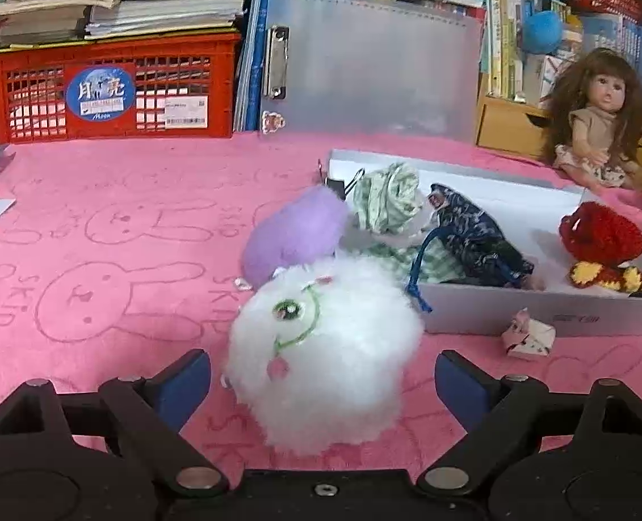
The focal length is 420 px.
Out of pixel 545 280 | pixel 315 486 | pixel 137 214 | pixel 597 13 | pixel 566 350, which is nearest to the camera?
pixel 315 486

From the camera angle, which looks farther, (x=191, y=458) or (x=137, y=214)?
(x=137, y=214)

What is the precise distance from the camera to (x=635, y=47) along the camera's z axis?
596mm

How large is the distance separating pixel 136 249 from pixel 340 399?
0.189 meters

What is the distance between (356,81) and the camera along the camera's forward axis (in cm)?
56.0

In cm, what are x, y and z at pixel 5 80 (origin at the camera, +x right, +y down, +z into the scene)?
(-46.0, -25.9, 44.7)

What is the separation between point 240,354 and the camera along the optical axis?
162 mm

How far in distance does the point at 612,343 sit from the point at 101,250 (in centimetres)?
35.6

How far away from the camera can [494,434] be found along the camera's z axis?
0.072m

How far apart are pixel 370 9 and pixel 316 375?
53.6cm

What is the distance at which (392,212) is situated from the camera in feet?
0.804

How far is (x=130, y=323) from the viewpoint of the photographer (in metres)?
0.210

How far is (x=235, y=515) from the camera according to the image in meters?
0.052

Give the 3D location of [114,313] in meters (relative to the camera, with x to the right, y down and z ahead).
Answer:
(-0.115, 0.030, 0.215)

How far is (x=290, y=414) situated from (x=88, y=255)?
19.5 cm

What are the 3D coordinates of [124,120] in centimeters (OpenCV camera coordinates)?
(-27.2, -19.3, 51.8)

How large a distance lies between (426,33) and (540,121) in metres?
0.249

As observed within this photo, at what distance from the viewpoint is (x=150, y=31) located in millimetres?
445

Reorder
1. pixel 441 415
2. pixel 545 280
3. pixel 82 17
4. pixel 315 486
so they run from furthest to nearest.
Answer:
1. pixel 82 17
2. pixel 545 280
3. pixel 441 415
4. pixel 315 486

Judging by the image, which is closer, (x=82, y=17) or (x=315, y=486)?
(x=315, y=486)

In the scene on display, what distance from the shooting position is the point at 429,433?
171 millimetres

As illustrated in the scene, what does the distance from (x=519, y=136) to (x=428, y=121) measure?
170 mm

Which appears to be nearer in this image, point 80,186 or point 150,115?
point 80,186
